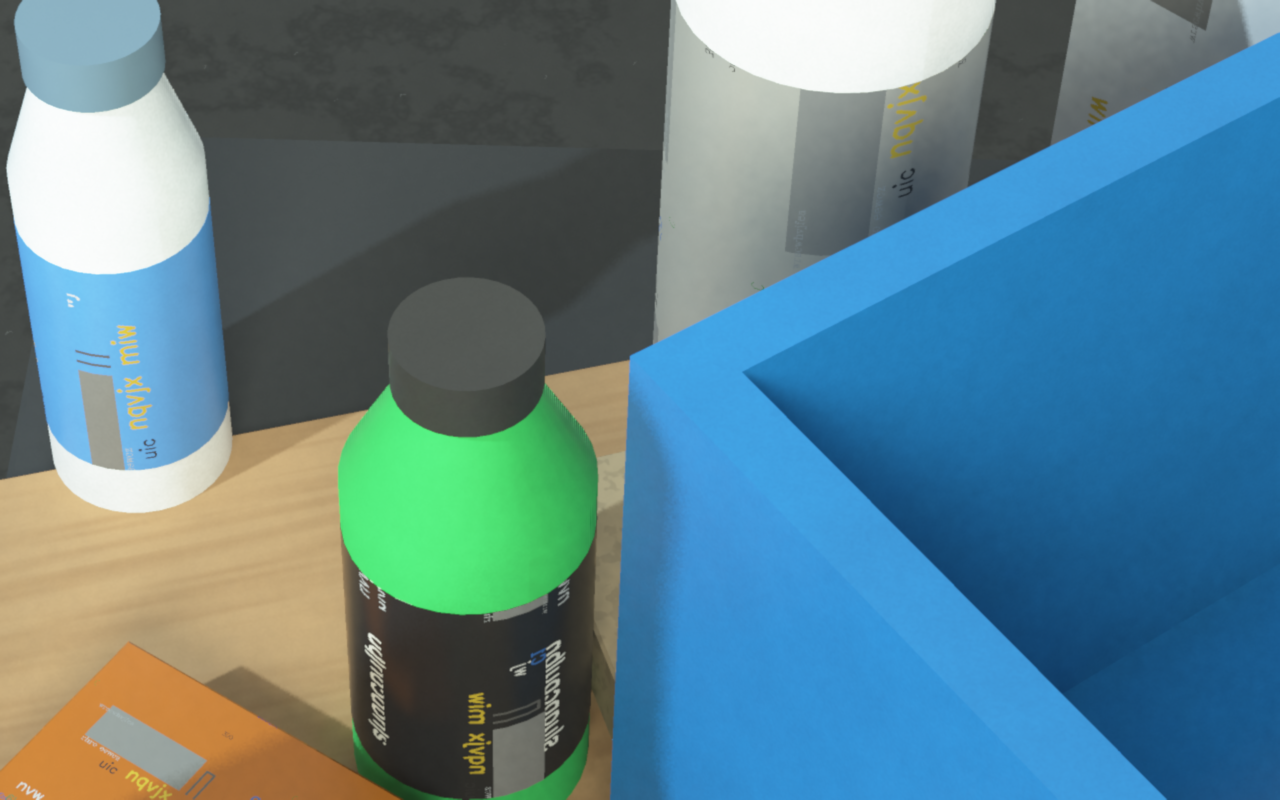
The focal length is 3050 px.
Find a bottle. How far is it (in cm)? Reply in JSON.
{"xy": [469, 558], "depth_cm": 59.1}
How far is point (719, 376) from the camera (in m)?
0.521
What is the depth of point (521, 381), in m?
0.575
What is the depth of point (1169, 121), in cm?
56.9
